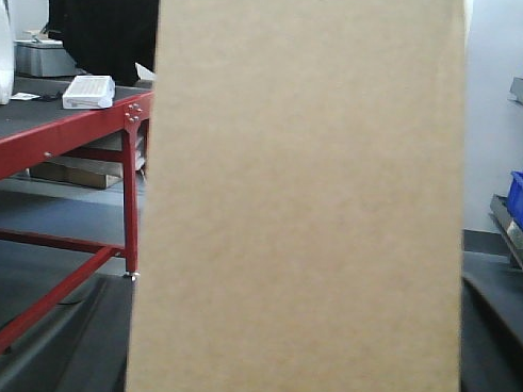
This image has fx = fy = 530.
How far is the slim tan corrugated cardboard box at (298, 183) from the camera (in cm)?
7.9
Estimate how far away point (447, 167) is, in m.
0.078
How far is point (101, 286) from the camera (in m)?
0.095
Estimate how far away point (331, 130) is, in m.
0.078
